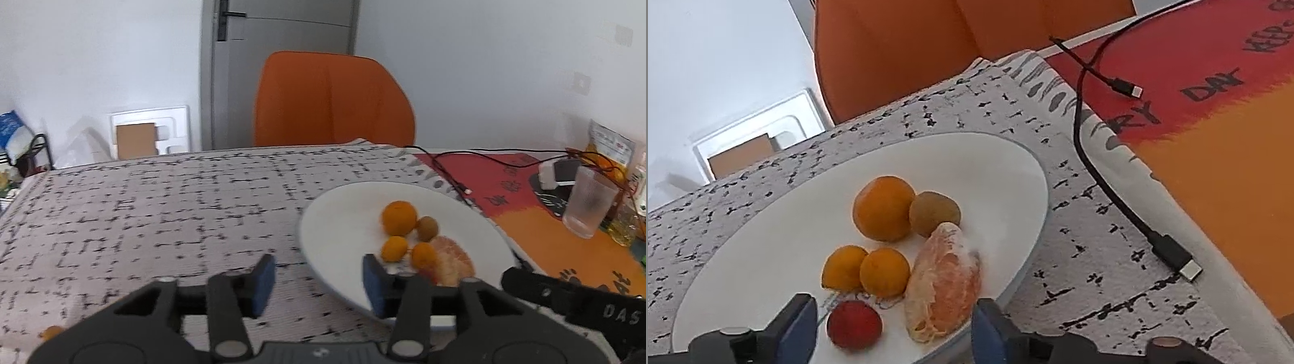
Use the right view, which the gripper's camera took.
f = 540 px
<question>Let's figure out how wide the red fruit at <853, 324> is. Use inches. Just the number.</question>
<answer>1.0</answer>
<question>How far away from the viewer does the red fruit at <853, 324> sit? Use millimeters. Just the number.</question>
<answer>239</answer>
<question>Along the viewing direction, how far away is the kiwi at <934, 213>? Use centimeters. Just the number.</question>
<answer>28.3</answer>
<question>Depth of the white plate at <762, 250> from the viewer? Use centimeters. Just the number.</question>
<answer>32.4</answer>
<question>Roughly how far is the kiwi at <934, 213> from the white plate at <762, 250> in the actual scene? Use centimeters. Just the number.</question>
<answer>11.4</answer>
